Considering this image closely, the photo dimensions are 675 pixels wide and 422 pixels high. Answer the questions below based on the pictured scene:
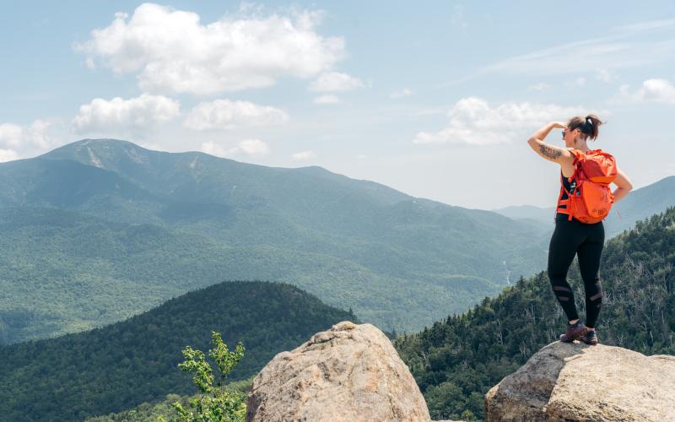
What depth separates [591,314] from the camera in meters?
11.4

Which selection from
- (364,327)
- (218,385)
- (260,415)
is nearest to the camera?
(260,415)

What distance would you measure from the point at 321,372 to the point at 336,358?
1.55 ft

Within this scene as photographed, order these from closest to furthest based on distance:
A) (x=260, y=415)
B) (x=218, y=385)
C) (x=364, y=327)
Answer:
(x=260, y=415)
(x=364, y=327)
(x=218, y=385)

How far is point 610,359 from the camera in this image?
10.1 m

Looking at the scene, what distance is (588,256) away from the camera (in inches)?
431

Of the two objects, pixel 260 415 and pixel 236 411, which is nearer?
pixel 260 415

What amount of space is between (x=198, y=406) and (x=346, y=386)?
24.5 m

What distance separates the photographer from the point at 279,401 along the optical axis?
9781 millimetres

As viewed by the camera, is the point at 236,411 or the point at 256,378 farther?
the point at 236,411

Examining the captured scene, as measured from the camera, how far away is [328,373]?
33.0ft

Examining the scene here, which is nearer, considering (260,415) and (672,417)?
(672,417)

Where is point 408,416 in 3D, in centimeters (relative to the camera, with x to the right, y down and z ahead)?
(135, 389, 970)

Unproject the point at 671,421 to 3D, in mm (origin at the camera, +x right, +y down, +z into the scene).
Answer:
(5374, 3390, 8242)

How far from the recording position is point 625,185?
1080 cm

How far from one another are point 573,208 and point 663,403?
3.80 meters

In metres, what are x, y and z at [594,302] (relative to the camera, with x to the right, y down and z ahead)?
(5.69, 2.03, 11.34)

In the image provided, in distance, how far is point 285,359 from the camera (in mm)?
11422

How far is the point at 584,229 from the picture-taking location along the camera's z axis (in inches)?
417

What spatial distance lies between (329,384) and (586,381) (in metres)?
4.72

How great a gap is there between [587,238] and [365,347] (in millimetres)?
5197

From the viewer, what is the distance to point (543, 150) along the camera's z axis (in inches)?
416

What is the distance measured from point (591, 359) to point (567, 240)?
2.40m
